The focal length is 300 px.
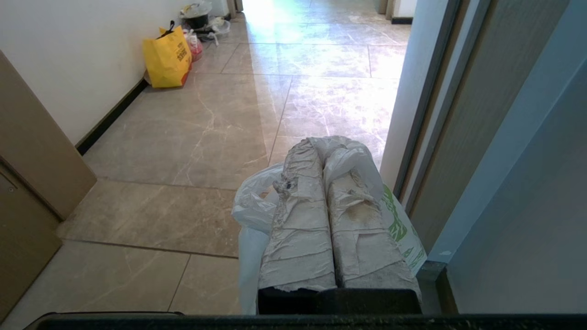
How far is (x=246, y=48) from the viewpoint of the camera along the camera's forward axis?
1877mm

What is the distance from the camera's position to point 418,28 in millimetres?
555

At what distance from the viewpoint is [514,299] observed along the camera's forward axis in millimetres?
514

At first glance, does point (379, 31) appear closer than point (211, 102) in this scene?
No

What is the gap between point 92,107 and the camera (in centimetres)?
125.7

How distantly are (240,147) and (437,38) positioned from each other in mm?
883

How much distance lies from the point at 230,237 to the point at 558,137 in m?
0.80

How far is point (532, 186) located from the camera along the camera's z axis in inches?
19.23

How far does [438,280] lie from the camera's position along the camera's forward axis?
0.79m

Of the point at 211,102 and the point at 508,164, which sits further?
the point at 211,102

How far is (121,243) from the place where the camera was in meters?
0.91

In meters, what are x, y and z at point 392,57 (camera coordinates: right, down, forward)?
(0.571, -0.636, 1.731)

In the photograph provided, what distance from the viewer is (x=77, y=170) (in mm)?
1003

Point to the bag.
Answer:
(257, 206)

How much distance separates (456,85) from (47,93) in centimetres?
129.1

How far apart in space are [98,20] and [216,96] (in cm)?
57.1

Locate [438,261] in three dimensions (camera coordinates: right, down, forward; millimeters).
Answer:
(368, 242, 755)

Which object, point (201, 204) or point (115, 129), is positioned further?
point (115, 129)
